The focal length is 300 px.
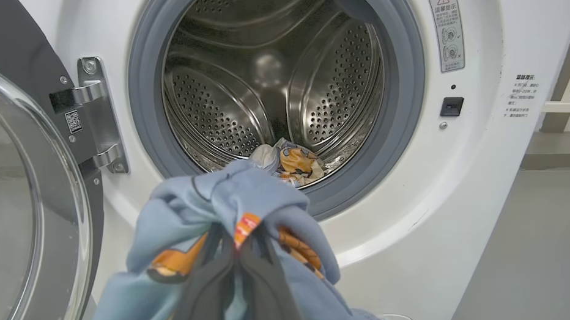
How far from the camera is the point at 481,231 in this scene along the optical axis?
428mm

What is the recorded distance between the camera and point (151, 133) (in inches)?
13.46

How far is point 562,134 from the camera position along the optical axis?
4.562ft

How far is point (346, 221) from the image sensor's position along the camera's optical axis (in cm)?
42.5

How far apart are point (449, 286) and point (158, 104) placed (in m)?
0.482

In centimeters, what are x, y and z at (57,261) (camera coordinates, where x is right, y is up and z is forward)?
(-18.3, -8.3, 22.0)

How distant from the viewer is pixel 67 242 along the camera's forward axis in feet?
0.700

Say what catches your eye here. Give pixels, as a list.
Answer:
- blue clothes (197, 195)
- drum (271, 67)

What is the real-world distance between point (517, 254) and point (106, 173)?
93.9cm

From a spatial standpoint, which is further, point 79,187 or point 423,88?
point 423,88

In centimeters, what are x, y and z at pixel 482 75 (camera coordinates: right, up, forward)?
(20.8, 9.0, 34.5)

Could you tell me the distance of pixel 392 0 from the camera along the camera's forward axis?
1.009 feet

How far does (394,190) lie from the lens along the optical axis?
409 millimetres

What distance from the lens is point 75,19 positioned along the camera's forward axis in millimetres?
275

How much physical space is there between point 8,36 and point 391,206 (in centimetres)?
43.9

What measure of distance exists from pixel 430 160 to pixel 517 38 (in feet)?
0.494

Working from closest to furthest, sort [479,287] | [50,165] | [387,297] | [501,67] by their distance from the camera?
[50,165] < [501,67] < [387,297] < [479,287]

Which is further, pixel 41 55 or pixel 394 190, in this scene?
pixel 394 190
